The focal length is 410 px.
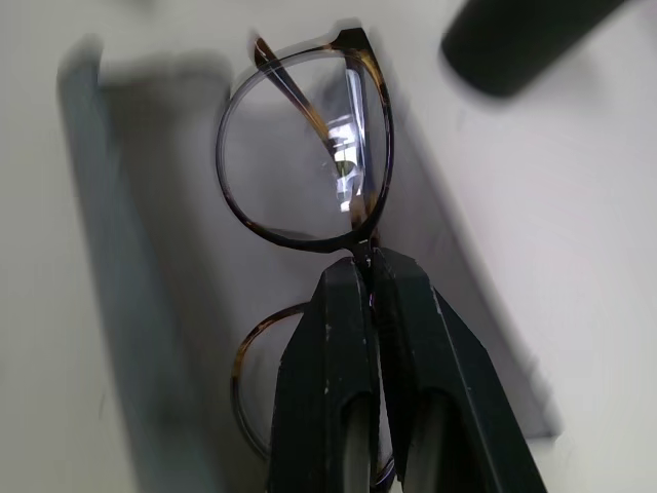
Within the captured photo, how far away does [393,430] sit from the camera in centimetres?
6.9

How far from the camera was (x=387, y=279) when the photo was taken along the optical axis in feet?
0.255

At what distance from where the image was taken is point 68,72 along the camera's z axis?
14.6cm

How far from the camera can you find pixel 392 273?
0.078 metres

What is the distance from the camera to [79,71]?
0.485ft

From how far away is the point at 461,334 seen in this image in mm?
69

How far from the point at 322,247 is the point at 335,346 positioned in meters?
0.041

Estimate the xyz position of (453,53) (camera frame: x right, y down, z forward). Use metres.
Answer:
(0.074, -0.109, 0.230)

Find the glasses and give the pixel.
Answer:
(304, 155)

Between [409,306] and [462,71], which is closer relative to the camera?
[409,306]

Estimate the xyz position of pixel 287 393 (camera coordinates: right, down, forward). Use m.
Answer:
(-0.005, 0.022, 0.060)

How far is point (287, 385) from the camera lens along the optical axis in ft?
0.202

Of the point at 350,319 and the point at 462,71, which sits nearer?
the point at 350,319

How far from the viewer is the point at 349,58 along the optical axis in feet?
0.373

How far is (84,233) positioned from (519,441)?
126mm

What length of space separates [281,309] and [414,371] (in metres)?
0.075

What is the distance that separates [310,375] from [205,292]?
0.242 feet
